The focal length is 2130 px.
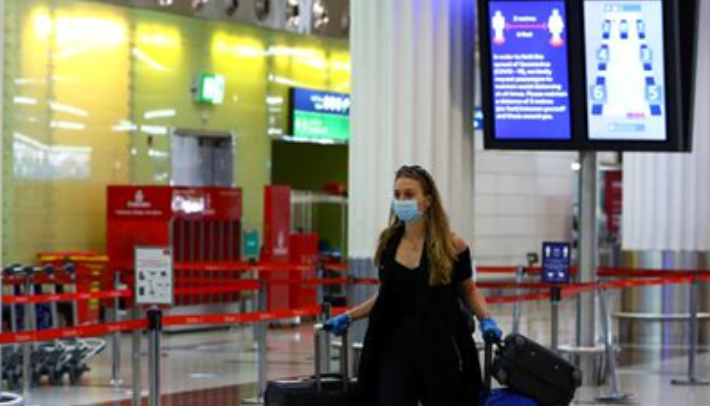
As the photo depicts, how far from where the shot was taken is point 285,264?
27.3 metres

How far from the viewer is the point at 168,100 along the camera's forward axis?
26.6 meters

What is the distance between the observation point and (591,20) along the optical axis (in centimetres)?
1603

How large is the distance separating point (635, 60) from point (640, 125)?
1.68ft

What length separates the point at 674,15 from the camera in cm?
1592

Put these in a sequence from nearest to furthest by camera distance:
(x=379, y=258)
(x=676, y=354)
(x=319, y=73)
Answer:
(x=379, y=258), (x=676, y=354), (x=319, y=73)

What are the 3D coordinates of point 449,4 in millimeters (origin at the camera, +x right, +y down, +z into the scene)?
(706, -1478, 15951)

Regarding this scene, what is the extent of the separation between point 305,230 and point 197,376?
13.4m

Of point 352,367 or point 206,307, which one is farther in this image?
point 206,307

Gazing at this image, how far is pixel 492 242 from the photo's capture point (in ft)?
130

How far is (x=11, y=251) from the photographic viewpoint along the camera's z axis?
23.9 m

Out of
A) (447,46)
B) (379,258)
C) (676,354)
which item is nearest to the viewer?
(379,258)

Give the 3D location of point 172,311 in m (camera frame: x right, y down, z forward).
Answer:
(-2.20, 1.30, 25.64)

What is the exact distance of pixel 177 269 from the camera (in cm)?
2515

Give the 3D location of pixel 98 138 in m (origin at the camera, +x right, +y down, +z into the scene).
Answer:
(-3.04, -0.77, 25.27)

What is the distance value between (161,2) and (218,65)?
1.71 m

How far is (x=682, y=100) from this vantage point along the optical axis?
16.3m

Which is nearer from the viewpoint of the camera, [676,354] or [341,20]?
[676,354]

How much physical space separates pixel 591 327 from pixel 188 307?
32.2 ft

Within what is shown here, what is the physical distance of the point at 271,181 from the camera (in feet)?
107

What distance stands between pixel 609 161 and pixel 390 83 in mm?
41101

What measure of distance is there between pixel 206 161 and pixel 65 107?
11.7 feet

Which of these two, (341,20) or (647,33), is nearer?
(647,33)
